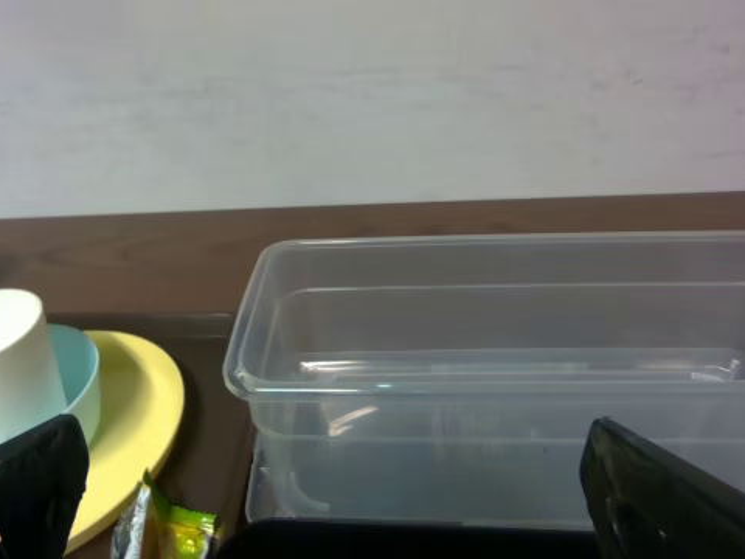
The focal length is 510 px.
you're the gripper. is the yellow plate @ (140,373) less than 640 millimetres from your fingertips?
=> yes
